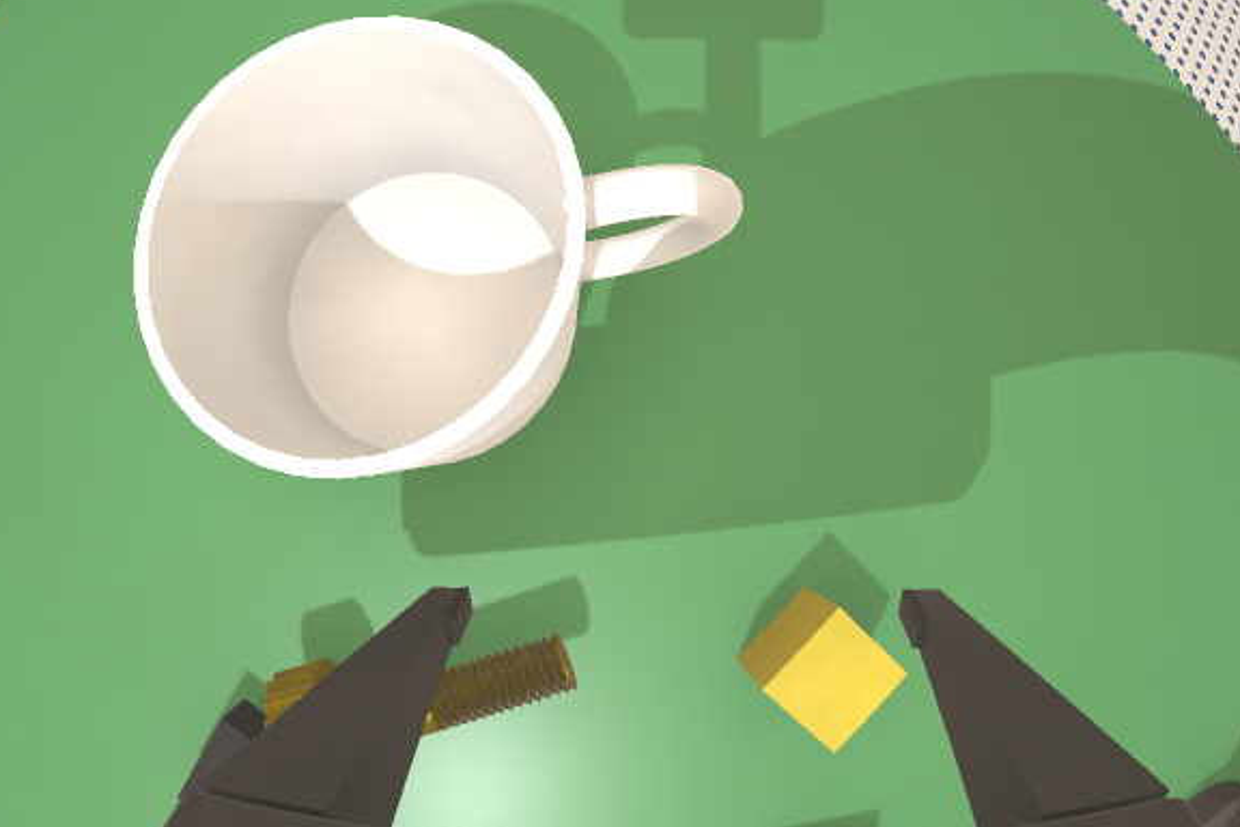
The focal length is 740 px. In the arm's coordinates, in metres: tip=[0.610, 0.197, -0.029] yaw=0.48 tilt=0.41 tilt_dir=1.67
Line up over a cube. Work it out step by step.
Cube: at (821, 668)
Going straight down, the gripper lands at: (663, 575)
Offset right in the image: about 0.037 m
Offset up in the image: about -0.020 m
Image right, in the arm's axes = (cos(yaw), sin(yaw)) = (cos(0.48), sin(0.48)) = (0.887, 0.462)
Image up, in the arm's axes = (-sin(yaw), cos(yaw)) = (-0.462, 0.887)
Move = offset right * image right + offset up * image up = 0.037 * (0.887, 0.462) + (-0.020) * (-0.462, 0.887) = (0.042, -0.001) m
Goal = tip + move = (0.610, 0.197) + (0.042, -0.001) = (0.652, 0.196) m
Length of the move = sqrt(0.042^2 + (-0.001)^2) = 0.042 m
Lined up before moving (within 0.02 m)? 0.042 >= 0.02, so no
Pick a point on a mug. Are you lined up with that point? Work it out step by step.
Mug: at (386, 248)
Going straight down, the gripper lands at: (663, 575)
Offset right in the image: about -0.078 m
Offset up in the image: about 0.090 m
Image right, in the arm's axes = (cos(yaw), sin(yaw)) = (cos(0.48), sin(0.48)) = (0.887, 0.462)
Image up, in the arm's axes = (-sin(yaw), cos(yaw)) = (-0.462, 0.887)
Move = offset right * image right + offset up * image up = -0.078 * (0.887, 0.462) + 0.090 * (-0.462, 0.887) = (-0.111, 0.044) m
Goal = tip + move = (0.610, 0.197) + (-0.111, 0.044) = (0.499, 0.241) m
Length of the move = sqrt((-0.111)^2 + 0.044^2) = 0.119 m
Lined up (within 0.02 m)? 0.119 >= 0.02, so no
